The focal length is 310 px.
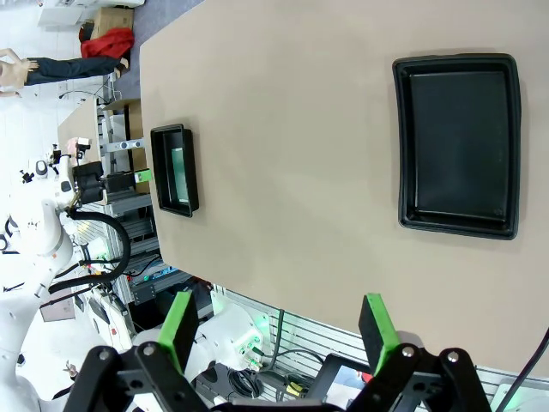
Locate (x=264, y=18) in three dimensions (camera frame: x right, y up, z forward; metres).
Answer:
(-0.014, 0.309, 0.415)

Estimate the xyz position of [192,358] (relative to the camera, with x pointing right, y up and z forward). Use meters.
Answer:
(-0.201, -0.358, 0.691)

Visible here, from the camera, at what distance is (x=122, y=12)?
2.163 metres

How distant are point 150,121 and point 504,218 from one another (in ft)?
2.419

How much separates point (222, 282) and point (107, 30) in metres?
2.711

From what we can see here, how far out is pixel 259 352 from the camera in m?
0.779

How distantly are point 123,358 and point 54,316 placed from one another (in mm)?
2949

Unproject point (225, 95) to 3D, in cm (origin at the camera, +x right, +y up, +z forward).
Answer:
(-8.5, 21.0, 50.9)

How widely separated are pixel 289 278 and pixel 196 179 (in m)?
0.275

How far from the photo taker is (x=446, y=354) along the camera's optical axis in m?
0.088

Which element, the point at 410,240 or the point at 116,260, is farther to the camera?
the point at 116,260

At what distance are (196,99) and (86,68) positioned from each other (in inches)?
98.84

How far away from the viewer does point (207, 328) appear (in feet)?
2.478

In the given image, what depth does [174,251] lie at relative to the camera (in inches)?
29.42

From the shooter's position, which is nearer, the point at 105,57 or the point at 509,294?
the point at 509,294

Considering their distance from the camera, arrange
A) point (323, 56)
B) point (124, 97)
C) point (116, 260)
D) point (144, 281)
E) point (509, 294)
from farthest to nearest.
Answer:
1. point (124, 97)
2. point (144, 281)
3. point (116, 260)
4. point (323, 56)
5. point (509, 294)

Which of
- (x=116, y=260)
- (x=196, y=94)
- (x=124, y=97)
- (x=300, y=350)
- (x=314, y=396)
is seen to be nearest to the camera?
(x=196, y=94)

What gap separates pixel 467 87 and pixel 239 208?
1.345 feet

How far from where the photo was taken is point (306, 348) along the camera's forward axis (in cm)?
72.0

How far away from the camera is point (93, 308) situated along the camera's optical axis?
6.613ft

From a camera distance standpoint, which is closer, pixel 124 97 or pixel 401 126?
pixel 401 126

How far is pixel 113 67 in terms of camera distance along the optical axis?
2.363 metres

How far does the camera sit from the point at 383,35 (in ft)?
1.031
